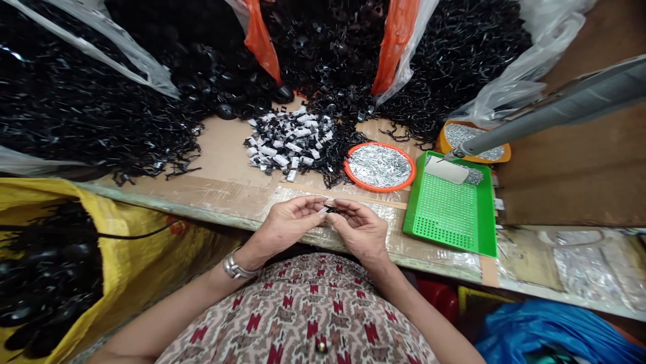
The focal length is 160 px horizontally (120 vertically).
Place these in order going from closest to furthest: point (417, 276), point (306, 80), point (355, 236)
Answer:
1. point (355, 236)
2. point (306, 80)
3. point (417, 276)

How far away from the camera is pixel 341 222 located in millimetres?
233

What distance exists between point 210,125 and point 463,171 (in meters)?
0.608

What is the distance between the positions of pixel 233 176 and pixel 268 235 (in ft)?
0.646

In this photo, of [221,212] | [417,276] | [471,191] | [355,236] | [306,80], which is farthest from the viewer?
[417,276]

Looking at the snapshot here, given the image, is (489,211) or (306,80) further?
(306,80)

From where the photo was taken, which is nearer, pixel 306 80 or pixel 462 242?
pixel 462 242

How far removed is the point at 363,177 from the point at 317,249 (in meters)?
0.246

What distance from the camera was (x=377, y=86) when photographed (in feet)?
1.253

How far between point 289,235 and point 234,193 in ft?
0.581

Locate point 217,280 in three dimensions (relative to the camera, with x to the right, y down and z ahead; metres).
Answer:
(-0.128, 0.169, 0.198)

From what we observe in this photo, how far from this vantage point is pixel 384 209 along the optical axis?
32.1 cm

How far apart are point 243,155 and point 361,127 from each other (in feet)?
1.027

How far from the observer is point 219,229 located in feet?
1.779

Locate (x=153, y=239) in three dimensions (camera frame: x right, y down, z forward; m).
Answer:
(-0.315, 0.149, 0.299)

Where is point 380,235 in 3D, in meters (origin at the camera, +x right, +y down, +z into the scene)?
(0.088, 0.107, 0.228)

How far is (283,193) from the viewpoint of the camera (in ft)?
1.052

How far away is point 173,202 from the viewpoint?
0.295 m

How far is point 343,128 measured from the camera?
39.6cm

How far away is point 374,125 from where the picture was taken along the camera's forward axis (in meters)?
0.429

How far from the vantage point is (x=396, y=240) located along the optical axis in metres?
0.296

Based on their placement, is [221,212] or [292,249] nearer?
[221,212]

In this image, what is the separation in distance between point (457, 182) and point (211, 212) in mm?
518
